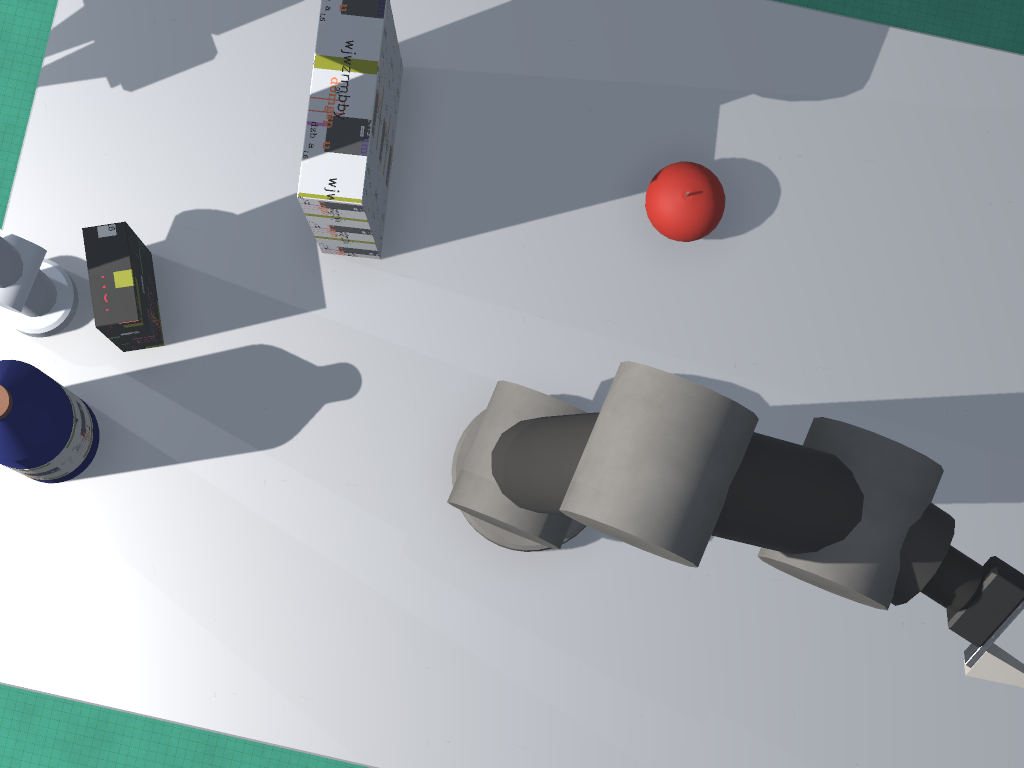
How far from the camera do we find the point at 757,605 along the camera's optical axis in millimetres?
2689

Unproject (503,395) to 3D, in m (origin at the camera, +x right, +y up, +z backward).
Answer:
(-0.008, -0.010, -2.567)

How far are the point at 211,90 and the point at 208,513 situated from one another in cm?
40.2

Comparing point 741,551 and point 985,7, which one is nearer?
point 741,551

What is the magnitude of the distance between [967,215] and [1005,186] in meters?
0.05

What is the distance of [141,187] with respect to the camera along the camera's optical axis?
8.983 ft

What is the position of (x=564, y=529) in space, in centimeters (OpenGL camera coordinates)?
(4.7, -12.9, -257.1)

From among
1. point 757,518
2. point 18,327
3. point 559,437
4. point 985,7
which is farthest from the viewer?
point 985,7

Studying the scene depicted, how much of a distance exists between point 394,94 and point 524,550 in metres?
0.44

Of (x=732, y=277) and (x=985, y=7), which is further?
(x=985, y=7)

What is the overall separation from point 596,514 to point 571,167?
72.9 centimetres

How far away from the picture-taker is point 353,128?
244.1 cm

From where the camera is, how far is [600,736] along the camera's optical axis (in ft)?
8.78

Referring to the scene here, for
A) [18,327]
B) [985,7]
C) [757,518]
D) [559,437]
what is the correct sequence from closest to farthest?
[757,518] → [559,437] → [18,327] → [985,7]

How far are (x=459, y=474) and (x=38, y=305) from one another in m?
0.42

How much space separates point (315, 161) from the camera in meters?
2.44

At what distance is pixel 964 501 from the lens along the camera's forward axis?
269.9cm

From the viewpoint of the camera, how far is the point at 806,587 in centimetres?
269.1

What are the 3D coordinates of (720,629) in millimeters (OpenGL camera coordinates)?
(193, -228, -2687)

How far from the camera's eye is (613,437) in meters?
2.09

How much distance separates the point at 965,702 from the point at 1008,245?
430 millimetres

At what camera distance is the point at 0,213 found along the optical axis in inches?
144.19

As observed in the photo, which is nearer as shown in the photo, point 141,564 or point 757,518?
point 757,518
